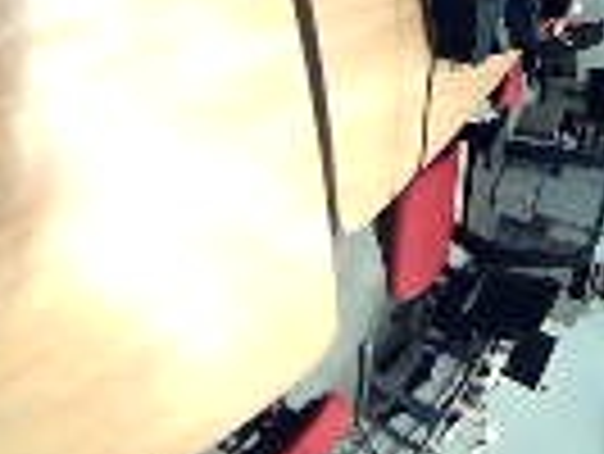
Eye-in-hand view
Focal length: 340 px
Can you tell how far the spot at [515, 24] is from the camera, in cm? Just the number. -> 50
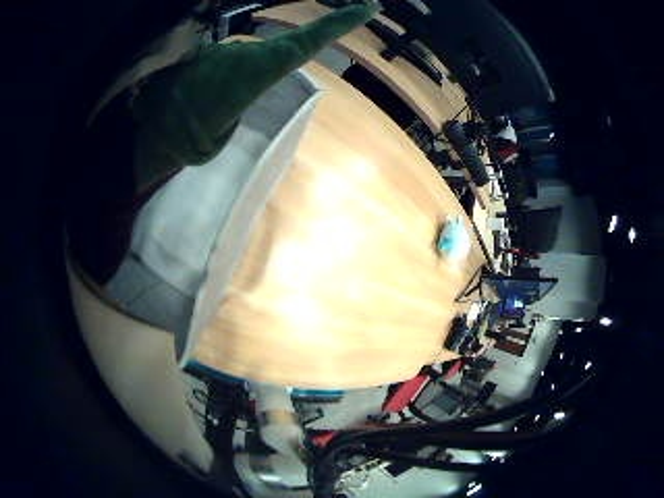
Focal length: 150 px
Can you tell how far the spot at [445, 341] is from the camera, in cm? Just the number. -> 63
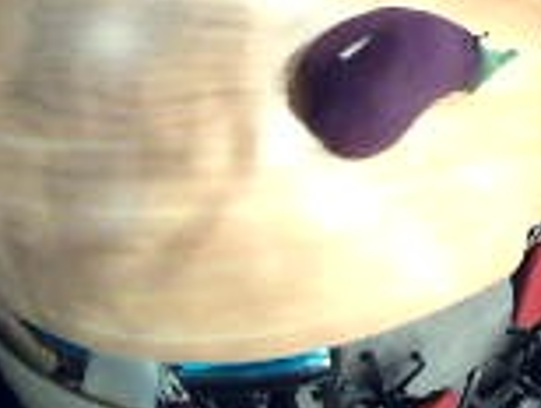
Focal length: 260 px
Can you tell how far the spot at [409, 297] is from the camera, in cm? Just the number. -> 28
